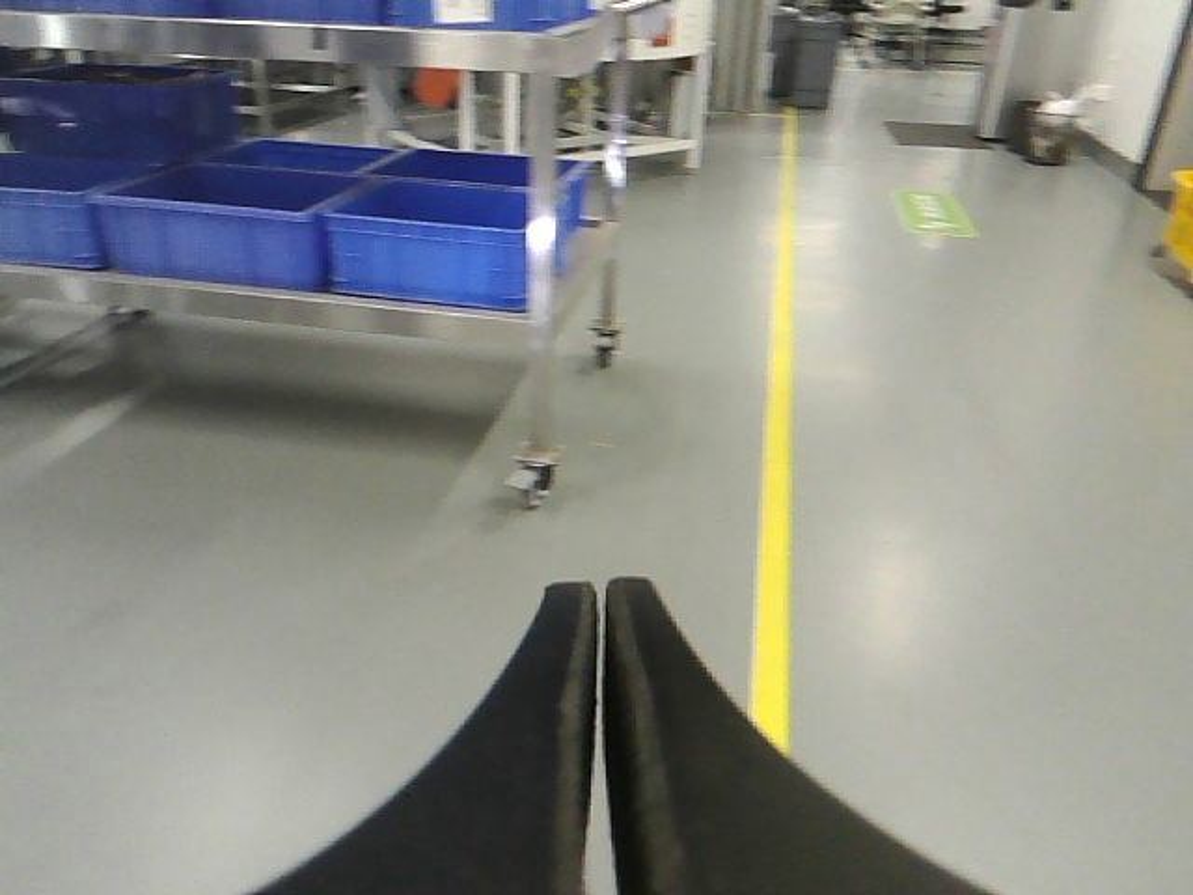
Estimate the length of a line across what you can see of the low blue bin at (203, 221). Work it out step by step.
Real size ≈ 46.7 cm
Edge pixels: (102, 212), (323, 232)
Size in pixels = √((323 - 102)² + (232 - 212)²) = 222 px
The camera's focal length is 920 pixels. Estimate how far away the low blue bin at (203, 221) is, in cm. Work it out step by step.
Distance = focal length × real size / size in pixels = 920 × 46.7 / 222 = 193.5 cm
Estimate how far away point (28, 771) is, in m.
1.27
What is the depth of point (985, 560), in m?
1.78
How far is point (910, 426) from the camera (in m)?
2.29
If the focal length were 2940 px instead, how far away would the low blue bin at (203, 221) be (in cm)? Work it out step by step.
Distance = focal length × real size / size in pixels = 2940 × 46.7 / 222 = 618.5 cm
